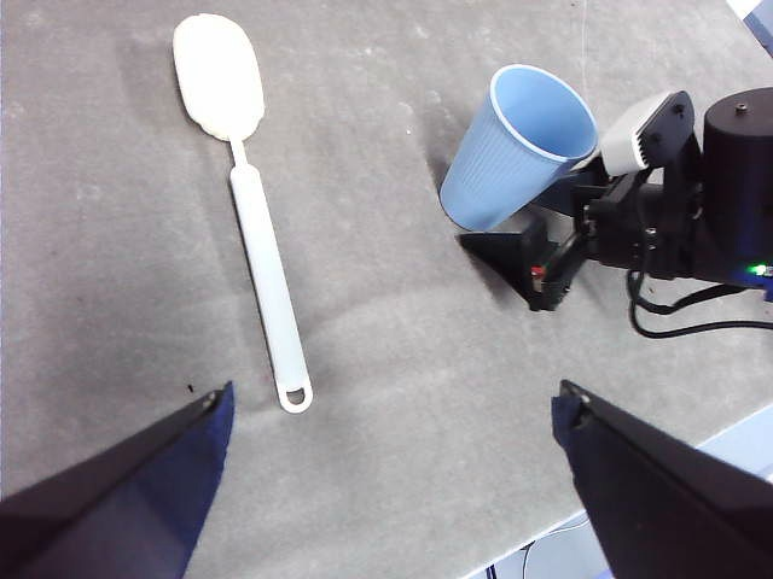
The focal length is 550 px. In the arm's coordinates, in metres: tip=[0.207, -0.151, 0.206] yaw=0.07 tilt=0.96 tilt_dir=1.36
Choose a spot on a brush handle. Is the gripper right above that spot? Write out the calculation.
Brush handle: pixel (291, 374)
Where the gripper would land: (262, 526)
Offset right in the image: about 0.006 m
Offset up in the image: about 0.082 m
Image right, in the arm's axes = (cos(yaw), sin(yaw)) = (cos(0.07), sin(0.07)) = (0.998, 0.070)
Image up, in the arm's axes = (-sin(yaw), cos(yaw)) = (-0.070, 0.998)
Move = offset right * image right + offset up * image up = 0.006 * (0.998, 0.070) + 0.082 * (-0.070, 0.998) = (0.000, 0.082) m
Goal = tip + move = (0.207, -0.151) + (0.000, 0.082) = (0.207, -0.069) m
Distance to move = sqrt(0.000^2 + 0.082^2) = 0.082 m
Lined up (within 0.02 m)? 0.082 >= 0.02, so no
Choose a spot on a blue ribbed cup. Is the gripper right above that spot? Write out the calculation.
Blue ribbed cup: pixel (533, 129)
Where the gripper would land: (262, 526)
Offset right in the image: about 0.154 m
Offset up in the image: about 0.269 m
Image right, in the arm's axes = (cos(yaw), sin(yaw)) = (cos(0.07), sin(0.07)) = (0.998, 0.070)
Image up, in the arm's axes = (-sin(yaw), cos(yaw)) = (-0.070, 0.998)
Move = offset right * image right + offset up * image up = 0.154 * (0.998, 0.070) + 0.269 * (-0.070, 0.998) = (0.135, 0.279) m
Goal = tip + move = (0.207, -0.151) + (0.135, 0.279) = (0.342, 0.128) m
Distance to move = sqrt(0.135^2 + 0.279^2) = 0.310 m
Lined up (within 0.02 m)? 0.310 >= 0.02, so no
